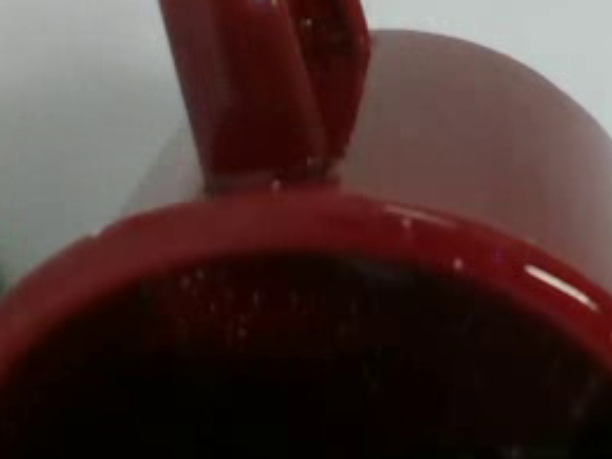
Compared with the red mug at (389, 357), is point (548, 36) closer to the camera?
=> No.
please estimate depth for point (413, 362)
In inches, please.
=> Approximately 8.5 in.
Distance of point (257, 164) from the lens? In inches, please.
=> Approximately 5.6 in.
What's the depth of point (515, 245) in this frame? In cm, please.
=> Approximately 13.3 cm.
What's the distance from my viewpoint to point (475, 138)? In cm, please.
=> Approximately 16.3 cm.
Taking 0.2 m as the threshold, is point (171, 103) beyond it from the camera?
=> Yes.
